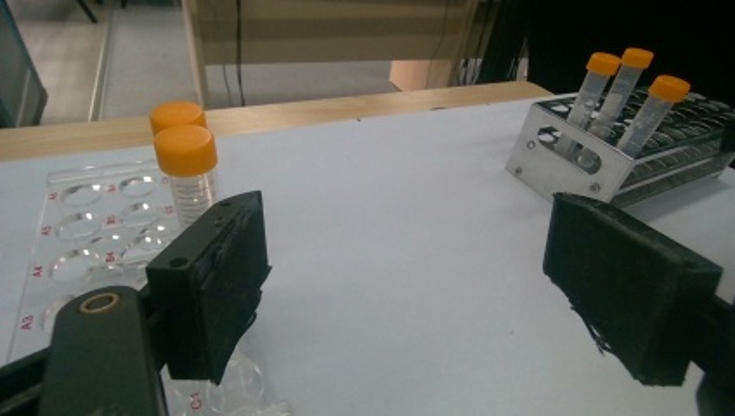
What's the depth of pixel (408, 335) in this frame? The camera is 22.6 centimetres from pixel (408, 335).
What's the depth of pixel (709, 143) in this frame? The camera is 34.5 centimetres from pixel (709, 143).
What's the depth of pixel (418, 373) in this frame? The camera is 20.8 centimetres from pixel (418, 373).
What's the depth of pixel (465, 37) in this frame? The camera is 170.6 centimetres from pixel (465, 37).
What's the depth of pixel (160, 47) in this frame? The camera is 242.4 centimetres from pixel (160, 47).
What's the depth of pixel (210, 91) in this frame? The camera is 155.3 centimetres from pixel (210, 91).
